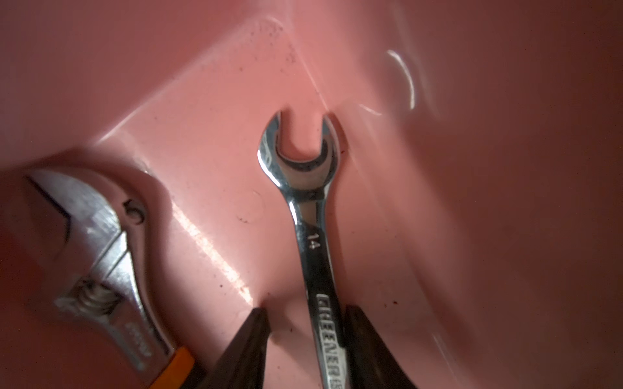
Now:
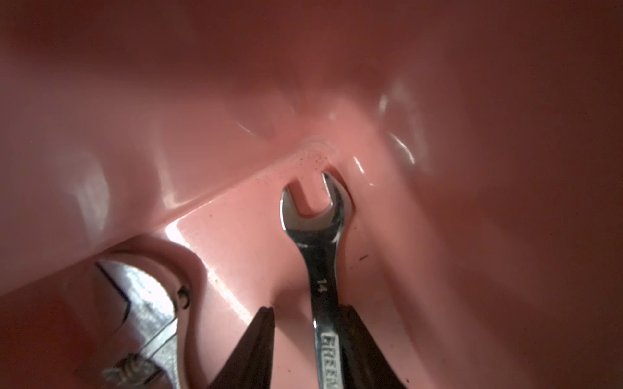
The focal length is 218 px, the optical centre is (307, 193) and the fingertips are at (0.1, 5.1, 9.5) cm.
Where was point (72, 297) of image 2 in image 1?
[4, 211]
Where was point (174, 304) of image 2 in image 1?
[118, 215]
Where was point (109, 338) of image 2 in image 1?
[55, 260]
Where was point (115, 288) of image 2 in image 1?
[51, 202]
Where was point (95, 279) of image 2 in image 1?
[27, 193]
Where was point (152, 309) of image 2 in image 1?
[94, 222]
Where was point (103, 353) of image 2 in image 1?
[53, 280]
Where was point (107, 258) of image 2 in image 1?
[38, 168]
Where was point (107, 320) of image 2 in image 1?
[49, 239]
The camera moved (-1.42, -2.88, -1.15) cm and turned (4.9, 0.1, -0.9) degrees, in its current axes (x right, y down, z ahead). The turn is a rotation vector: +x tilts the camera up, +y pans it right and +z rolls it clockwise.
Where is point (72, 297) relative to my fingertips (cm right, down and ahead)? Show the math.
Match in image 1: (4, 211)
Lens distortion: small
With the camera's turn undone = (4, 211) rotated by (-4.9, -0.1, 0.9) degrees = (-1, 225)
Shift in x = -1 - 72 = -73 px
Pixels from centre = -1 - 307 = -308 px
Depth = (focal length × move right - pixels from centre × move ahead) / shift = (218 × (-1.42) - (-308) × (-1.15)) / (-73) = (-309.56 - 354.2) / (-73) = -663.76 / (-73) = 9.1 cm
Right of the camera ≈ -9.8 cm
Down from the camera ≈ 4.1 cm
From the fingertips = (right, down, depth) - fingertips = (-9.8, 4.1, 9.1) - (0.1, 5.1, 9.5) = (-9.9, -1.0, -0.4) cm
Would the fingertips close on that exact spot? no
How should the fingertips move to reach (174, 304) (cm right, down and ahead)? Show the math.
Match in image 1: (118, 215)
Lens distortion: small, but non-square pixels can throw off triangulation
Estimated depth ≈ 9.2 cm
Right of the camera ≈ -5.6 cm
Down from the camera ≈ 4.4 cm
From the fingertips = (right, down, depth) - fingertips = (-5.6, 4.4, 9.2) - (0.1, 5.1, 9.5) = (-5.7, -0.7, -0.3) cm
Would the fingertips close on that exact spot? no
